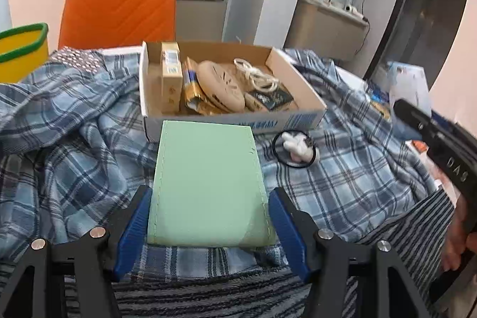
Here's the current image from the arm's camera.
The width of the pale green padded block is 6.5 centimetres.
Going straight from the cardboard box @ [315, 107] to the plaid shirt @ [54, 142] covers 32.5 centimetres.
By my estimate, the plaid shirt is 16.5 centimetres from the camera.
